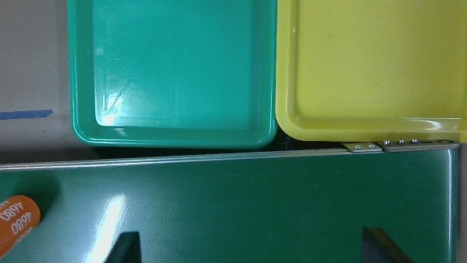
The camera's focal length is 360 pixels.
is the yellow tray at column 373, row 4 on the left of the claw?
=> No
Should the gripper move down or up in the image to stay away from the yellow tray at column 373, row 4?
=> Down
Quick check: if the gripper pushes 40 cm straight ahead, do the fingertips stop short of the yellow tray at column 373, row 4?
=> No
